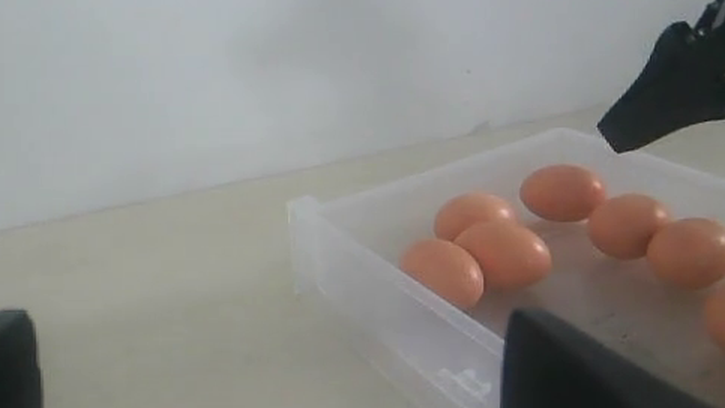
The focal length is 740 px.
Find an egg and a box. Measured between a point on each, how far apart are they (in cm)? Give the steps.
Egg: at (692, 252), depth ~ 43.8 cm
Box: at (439, 351), depth ~ 37.7 cm
Difference in the image plane ~ 16.8 cm
Depth difference = 43.8 - 37.7 = 6.1 cm
Total distance = sqrt(difference in the image plane**2 + depth difference**2) = sqrt(16.8**2 + 6.1**2) = 17.9 cm
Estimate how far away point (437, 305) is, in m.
0.362
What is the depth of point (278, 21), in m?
0.662
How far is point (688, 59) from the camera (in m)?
0.383
